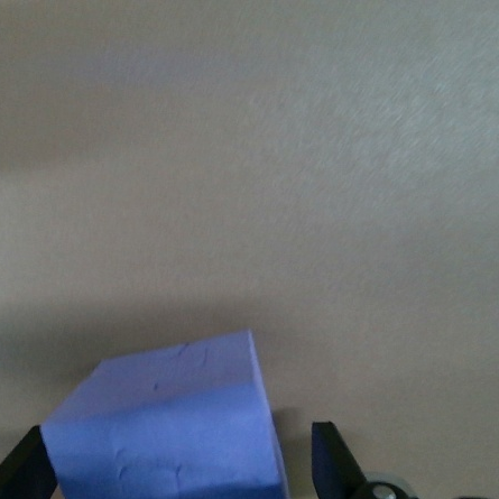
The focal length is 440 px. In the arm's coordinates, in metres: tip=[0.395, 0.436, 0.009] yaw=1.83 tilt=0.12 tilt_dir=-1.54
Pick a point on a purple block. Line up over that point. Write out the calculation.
Purple block: at (169, 443)
Where the gripper would land: (186, 428)
Error right in the image: about 0.005 m (measured parallel to the ground, though from here the point appears left of the landing spot)
Error up in the image: about 0.018 m (measured parallel to the ground, though from here the point appears below the landing spot)
Image right, in the arm's axes = (cos(yaw), sin(yaw)) = (cos(1.83), sin(1.83)) = (-0.256, 0.967)
Image up, in the arm's axes = (-sin(yaw), cos(yaw)) = (-0.967, -0.256)
Move = error right * image right + error up * image up = 0.005 * (-0.256, 0.967) + 0.018 * (-0.967, -0.256) = (-0.019, 0.000) m
Goal = tip + move = (0.395, 0.436) + (-0.019, 0.000) = (0.376, 0.436) m
Distance to move = sqrt((-0.019)^2 + 0.000^2) = 0.019 m
Lined up to begin with (within 0.02 m)? 0.019 < 0.02, so yes
